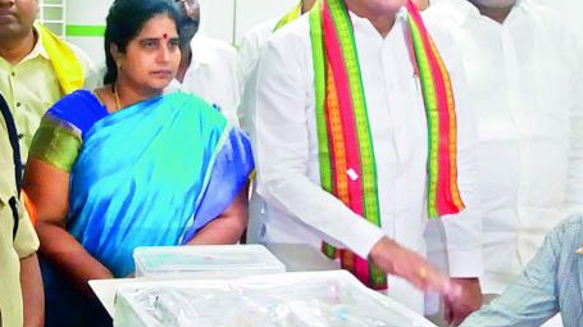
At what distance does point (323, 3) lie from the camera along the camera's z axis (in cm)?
225

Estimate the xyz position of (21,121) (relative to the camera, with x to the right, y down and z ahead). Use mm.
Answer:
(-806, -126, 2701)

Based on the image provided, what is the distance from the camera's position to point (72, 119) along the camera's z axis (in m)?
2.21

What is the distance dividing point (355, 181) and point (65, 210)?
0.71 metres

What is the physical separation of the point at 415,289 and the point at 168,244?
602mm

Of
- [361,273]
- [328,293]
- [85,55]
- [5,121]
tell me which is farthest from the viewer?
[85,55]

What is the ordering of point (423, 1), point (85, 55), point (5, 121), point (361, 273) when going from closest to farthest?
point (5, 121), point (361, 273), point (423, 1), point (85, 55)

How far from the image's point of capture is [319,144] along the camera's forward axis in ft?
7.10

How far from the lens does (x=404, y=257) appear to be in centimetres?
205

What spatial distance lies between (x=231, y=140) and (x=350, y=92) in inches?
13.4

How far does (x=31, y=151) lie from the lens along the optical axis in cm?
222

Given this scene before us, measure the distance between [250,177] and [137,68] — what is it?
41 centimetres

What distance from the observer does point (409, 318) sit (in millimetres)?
1273

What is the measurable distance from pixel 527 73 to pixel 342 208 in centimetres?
57

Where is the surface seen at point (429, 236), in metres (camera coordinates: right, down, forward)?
(0.35, 0.19, 2.31)

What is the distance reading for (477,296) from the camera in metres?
2.26

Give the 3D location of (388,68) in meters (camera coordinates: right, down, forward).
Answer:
(0.24, -0.23, 2.22)

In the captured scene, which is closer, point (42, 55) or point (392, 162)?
point (392, 162)

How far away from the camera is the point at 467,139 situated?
2.25 m

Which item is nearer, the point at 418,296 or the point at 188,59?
the point at 418,296

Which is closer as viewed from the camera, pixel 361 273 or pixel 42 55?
pixel 361 273

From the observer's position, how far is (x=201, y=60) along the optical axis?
3.14 m

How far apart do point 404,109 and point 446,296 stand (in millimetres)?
463
